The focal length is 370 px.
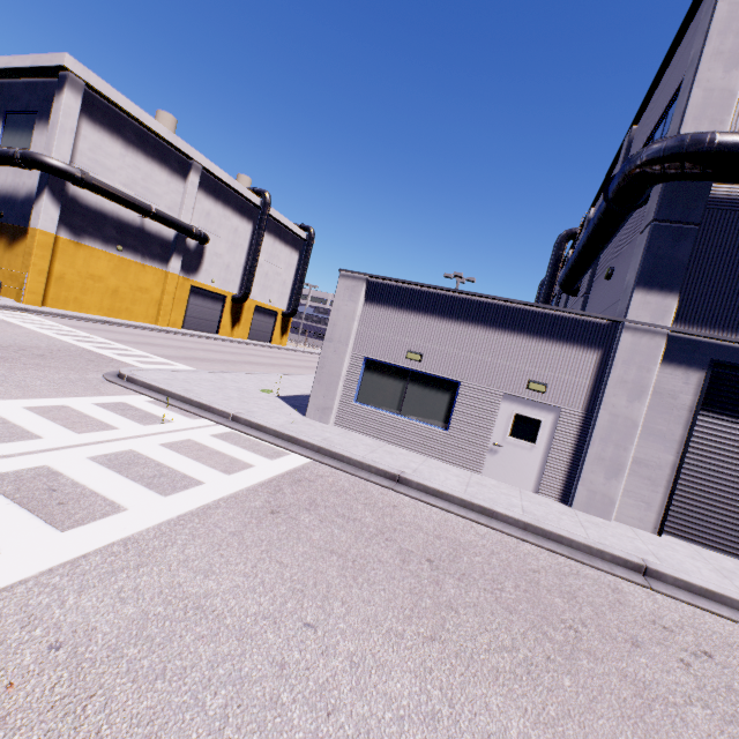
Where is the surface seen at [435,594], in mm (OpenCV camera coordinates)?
(892, 3018, 4965)

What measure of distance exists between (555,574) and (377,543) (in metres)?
3.20

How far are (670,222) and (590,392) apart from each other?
4.48m

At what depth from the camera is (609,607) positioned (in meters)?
5.70

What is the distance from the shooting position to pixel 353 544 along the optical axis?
569cm

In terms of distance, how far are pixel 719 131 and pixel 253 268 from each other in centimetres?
3885

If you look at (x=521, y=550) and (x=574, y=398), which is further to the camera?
(x=574, y=398)

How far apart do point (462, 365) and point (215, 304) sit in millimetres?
35947

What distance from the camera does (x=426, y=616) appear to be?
449 cm

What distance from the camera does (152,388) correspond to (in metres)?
11.4

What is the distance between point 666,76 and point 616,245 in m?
5.78

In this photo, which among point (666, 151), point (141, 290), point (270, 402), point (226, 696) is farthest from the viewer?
point (141, 290)

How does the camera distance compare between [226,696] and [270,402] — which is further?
[270,402]

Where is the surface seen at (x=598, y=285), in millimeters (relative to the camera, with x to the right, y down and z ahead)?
(9261, -3383, 14930)

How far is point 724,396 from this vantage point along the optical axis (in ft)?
29.1

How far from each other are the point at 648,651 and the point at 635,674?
72 centimetres

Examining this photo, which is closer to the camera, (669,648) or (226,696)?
(226,696)

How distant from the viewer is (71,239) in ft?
85.5

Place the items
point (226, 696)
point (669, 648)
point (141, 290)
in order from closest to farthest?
point (226, 696) → point (669, 648) → point (141, 290)

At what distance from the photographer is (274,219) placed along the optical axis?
147ft

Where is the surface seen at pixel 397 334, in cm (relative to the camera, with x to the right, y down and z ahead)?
(87, -108, 1138)

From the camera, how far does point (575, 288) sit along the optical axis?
777 inches

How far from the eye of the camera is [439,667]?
3.77m
